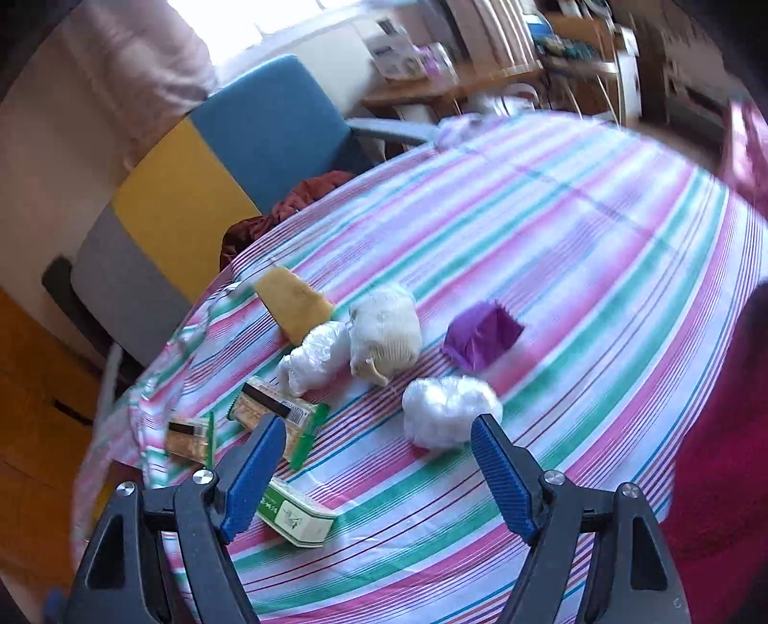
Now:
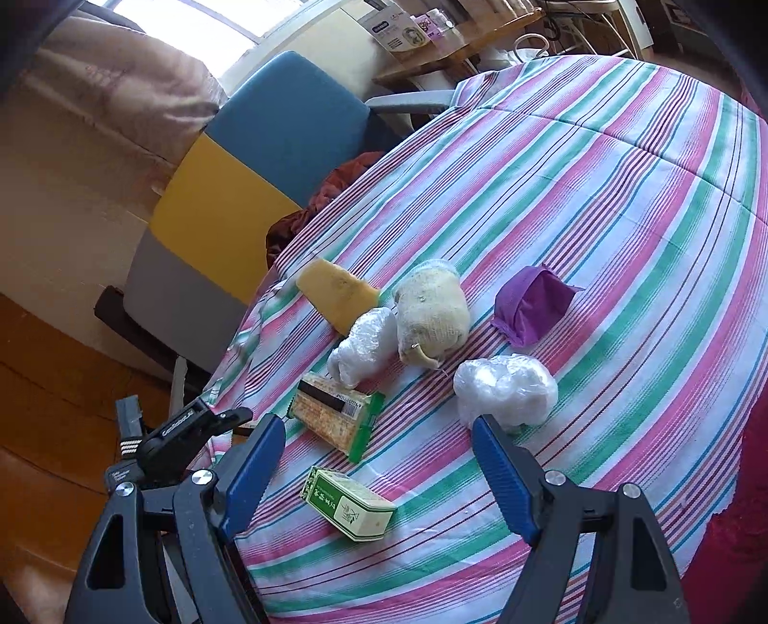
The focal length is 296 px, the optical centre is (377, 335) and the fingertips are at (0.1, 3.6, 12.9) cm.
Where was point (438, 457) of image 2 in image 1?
[381, 469]
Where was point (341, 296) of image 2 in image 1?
[298, 306]
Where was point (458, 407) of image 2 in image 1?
[404, 423]
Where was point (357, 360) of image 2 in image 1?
[308, 369]
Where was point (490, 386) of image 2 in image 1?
[440, 404]
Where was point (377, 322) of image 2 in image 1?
[331, 335]
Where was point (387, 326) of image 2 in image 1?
[340, 340]
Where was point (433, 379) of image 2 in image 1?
[380, 396]
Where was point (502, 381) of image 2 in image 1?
[452, 399]
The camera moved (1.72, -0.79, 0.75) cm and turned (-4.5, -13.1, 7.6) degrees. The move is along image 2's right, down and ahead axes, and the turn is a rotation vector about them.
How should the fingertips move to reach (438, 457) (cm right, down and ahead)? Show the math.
In image 1: (381, 469)
Lens distortion: too large to triangulate
Depth by eye ≈ 18.9 cm
Right of the camera ≈ 4.2 cm
Down from the camera ≈ 8.5 cm
From the fingertips = (right, down, depth) - fingertips = (4.2, 8.5, 18.9) - (0.1, 3.6, 12.9) = (4.1, 4.9, 6.0) cm
Between the fingers? no
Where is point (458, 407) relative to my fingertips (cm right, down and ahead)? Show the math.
In image 1: (404, 423)
Lens distortion: too large to triangulate
Depth by eye ≈ 18.2 cm
Right of the camera ≈ 5.2 cm
Down from the camera ≈ 4.7 cm
From the fingertips = (right, down, depth) - fingertips = (5.2, 4.7, 18.2) - (0.1, 3.6, 12.9) = (5.1, 1.1, 5.3) cm
Between the fingers? no
